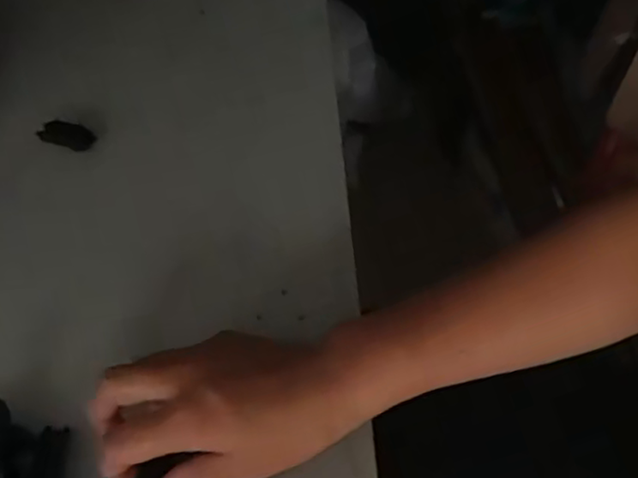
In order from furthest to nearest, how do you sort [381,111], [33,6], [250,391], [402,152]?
[381,111]
[402,152]
[33,6]
[250,391]

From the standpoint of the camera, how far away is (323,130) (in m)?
0.514

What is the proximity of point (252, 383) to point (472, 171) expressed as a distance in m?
0.797

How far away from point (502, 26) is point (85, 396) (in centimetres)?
81.3

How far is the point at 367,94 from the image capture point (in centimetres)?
119.8

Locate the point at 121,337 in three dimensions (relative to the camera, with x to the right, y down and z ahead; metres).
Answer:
(-0.121, 0.060, 0.417)

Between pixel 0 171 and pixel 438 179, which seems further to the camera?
pixel 438 179

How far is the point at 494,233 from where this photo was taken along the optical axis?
107.8 centimetres

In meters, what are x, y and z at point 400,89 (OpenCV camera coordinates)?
(0.155, -0.284, 1.278)

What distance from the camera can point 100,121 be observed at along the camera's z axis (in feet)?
1.845

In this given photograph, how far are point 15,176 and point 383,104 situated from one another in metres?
0.852

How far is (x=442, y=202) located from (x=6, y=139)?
68.9 cm

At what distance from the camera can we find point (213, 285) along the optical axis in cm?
43.9

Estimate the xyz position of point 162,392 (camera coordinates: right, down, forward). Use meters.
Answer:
(-0.077, 0.076, 0.337)

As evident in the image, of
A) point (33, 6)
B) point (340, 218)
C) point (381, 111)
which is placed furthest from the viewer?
point (381, 111)

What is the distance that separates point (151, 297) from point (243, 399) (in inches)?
5.27

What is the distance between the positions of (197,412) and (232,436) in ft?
0.067

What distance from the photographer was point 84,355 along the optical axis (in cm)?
41.0

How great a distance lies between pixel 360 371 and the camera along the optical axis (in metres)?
0.338

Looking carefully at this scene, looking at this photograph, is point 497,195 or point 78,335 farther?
point 497,195

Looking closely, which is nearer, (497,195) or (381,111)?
(497,195)

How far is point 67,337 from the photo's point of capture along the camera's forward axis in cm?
42.3

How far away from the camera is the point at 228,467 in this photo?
0.341m
